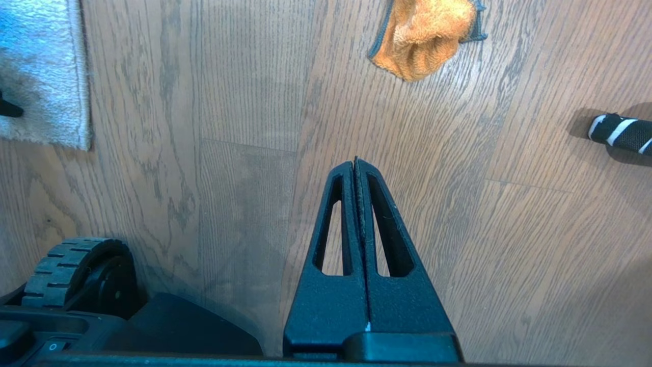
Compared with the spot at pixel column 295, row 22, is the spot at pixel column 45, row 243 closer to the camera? No
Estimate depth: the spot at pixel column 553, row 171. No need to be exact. Somewhere near 420mm.
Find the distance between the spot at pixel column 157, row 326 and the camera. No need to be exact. Estimated at 407mm.
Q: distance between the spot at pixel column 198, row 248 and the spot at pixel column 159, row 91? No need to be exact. Estimated: 229mm.
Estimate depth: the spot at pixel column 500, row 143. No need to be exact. It's 416mm away.
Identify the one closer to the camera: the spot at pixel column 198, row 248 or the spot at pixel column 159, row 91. The spot at pixel column 159, row 91, by the look of it.
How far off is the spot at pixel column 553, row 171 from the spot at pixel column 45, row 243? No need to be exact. About 739mm.
